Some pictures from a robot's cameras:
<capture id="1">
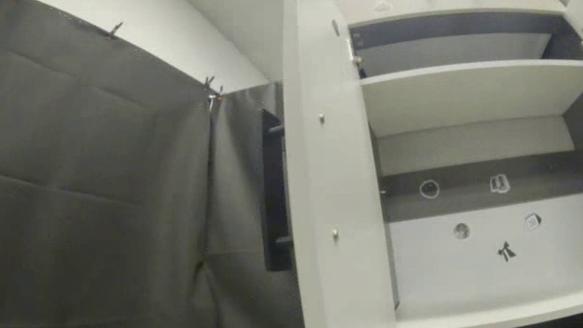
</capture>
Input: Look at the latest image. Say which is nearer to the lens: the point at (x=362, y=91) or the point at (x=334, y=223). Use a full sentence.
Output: Between the point at (x=362, y=91) and the point at (x=334, y=223), the one more in the foreground is the point at (x=334, y=223).
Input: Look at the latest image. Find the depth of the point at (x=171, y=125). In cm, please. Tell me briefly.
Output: The depth of the point at (x=171, y=125) is 121.3 cm.
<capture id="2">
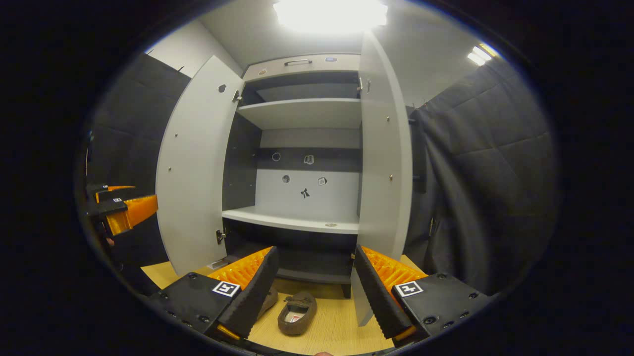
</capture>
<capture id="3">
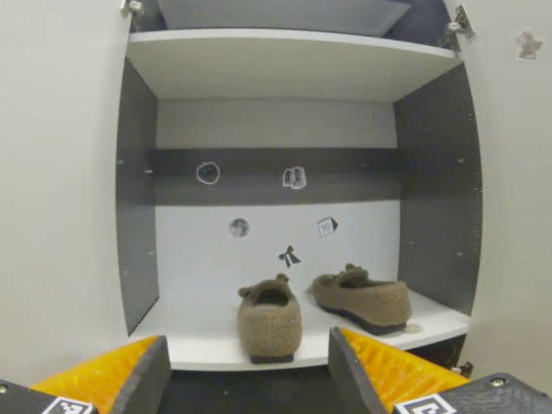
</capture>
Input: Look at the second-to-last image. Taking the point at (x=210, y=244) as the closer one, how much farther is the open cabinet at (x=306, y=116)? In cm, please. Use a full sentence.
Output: The additional distance from the camera to the open cabinet at (x=306, y=116), beyond the point at (x=210, y=244), is 21.4 cm.
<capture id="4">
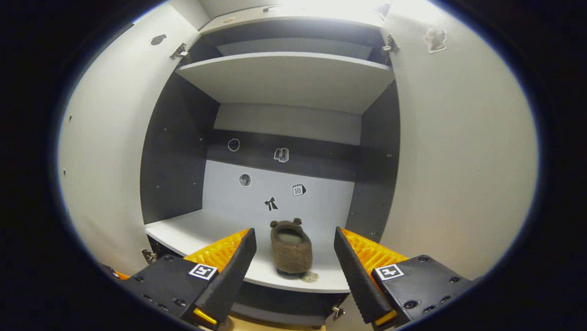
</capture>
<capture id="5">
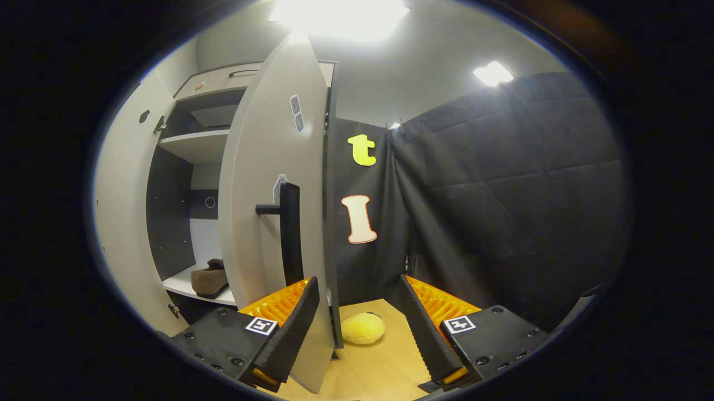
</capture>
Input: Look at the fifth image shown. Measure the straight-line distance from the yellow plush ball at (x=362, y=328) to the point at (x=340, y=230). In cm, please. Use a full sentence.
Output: The yellow plush ball at (x=362, y=328) and the point at (x=340, y=230) sit about 62.0 cm from each other.
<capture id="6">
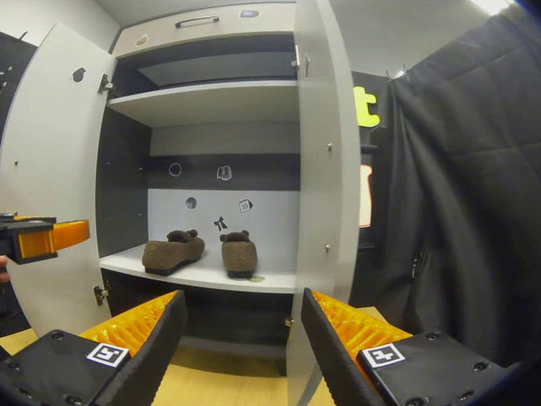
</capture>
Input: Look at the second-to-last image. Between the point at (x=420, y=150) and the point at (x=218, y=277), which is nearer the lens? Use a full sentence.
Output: In the depth comparison of the point at (x=218, y=277) and the point at (x=420, y=150), the closer one is the point at (x=218, y=277).
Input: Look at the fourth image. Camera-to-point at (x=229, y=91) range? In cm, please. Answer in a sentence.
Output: The distance between the camera and the point at (x=229, y=91) comes out to 40.5 cm.
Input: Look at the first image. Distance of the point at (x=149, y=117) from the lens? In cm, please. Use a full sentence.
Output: Seen from the camera, the point at (x=149, y=117) lies at a depth of 111.9 cm.
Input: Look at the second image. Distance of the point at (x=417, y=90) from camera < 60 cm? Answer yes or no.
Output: No
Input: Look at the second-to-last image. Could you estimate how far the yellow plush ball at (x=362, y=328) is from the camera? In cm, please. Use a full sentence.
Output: The distance between the camera and the yellow plush ball at (x=362, y=328) comes out to 48.5 cm.
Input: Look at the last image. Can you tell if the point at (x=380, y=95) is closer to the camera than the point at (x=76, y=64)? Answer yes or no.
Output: No
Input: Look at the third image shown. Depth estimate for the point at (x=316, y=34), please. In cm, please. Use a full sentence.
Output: The distance from the camera to the point at (x=316, y=34) is 37.1 cm.
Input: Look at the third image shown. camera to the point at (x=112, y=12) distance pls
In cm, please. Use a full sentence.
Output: The camera sees the point at (x=112, y=12) at a depth of 25.7 cm.
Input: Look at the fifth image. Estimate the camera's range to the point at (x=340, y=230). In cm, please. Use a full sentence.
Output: Measured from the camera, the point at (x=340, y=230) is 99.7 cm away.
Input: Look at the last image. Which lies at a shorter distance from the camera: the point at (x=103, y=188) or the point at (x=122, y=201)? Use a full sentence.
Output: Between the point at (x=103, y=188) and the point at (x=122, y=201), the one closer to the camera is the point at (x=103, y=188).
